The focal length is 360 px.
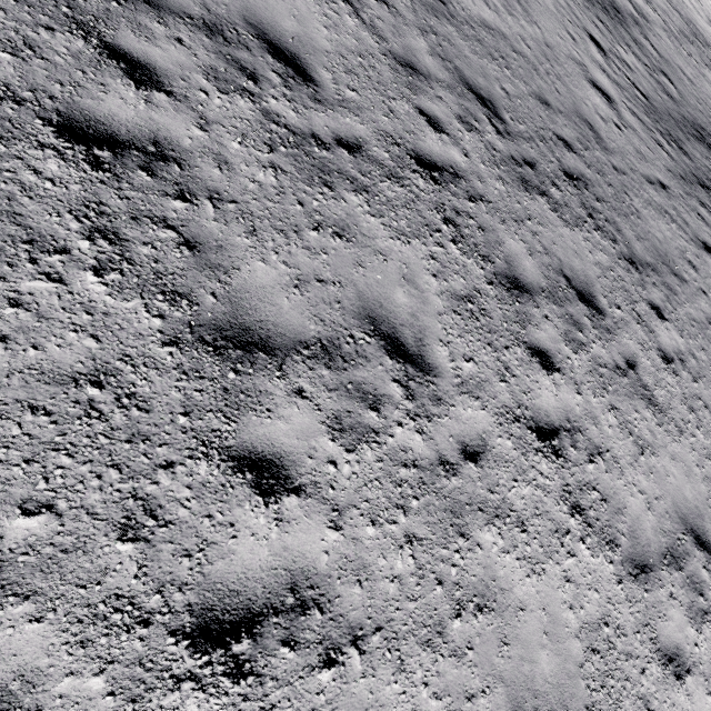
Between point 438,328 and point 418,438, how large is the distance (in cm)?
137

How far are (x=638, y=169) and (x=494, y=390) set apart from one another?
9.35m

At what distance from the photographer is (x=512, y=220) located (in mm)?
5812

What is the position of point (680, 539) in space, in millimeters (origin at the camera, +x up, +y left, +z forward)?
(-2723, -4813, 5266)

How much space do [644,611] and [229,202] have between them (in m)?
6.91

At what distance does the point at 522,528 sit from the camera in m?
3.98

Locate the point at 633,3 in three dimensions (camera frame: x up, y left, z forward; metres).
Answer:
(16.24, -12.86, 16.42)

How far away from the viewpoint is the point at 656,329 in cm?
689

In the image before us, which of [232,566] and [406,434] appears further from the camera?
[406,434]

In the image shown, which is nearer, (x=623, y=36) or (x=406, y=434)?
(x=406, y=434)

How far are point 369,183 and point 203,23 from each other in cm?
261

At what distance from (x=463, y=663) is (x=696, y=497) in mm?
5239

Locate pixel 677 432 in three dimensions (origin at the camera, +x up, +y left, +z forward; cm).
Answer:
(-132, -550, 608)

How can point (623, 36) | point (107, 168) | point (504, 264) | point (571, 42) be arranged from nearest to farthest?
point (107, 168), point (504, 264), point (571, 42), point (623, 36)

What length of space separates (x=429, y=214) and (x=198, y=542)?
4.57 meters

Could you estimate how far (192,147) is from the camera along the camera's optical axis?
11.7 feet

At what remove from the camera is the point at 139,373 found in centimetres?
271

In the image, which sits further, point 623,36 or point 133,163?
point 623,36

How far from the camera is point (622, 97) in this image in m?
11.1

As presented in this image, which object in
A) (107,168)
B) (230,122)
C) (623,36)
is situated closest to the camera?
(107,168)

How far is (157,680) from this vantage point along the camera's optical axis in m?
2.27

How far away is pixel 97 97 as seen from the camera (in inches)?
128

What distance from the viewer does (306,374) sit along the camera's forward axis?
3.35 metres
